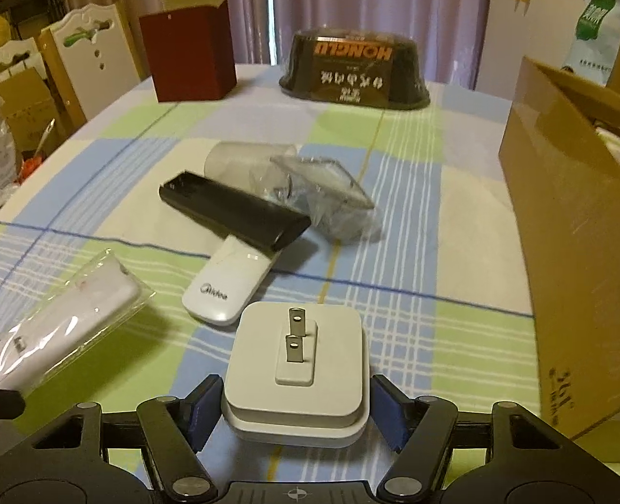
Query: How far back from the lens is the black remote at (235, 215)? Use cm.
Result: Approximately 25.4 cm.
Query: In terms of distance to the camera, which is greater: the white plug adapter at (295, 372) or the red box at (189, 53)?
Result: The red box.
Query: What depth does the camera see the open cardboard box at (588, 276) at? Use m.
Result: Approximately 0.150 m.
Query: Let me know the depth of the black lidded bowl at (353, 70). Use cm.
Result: Approximately 42.0 cm.
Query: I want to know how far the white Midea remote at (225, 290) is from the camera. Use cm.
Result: Approximately 21.8 cm.
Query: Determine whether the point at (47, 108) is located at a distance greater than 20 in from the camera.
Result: Yes.
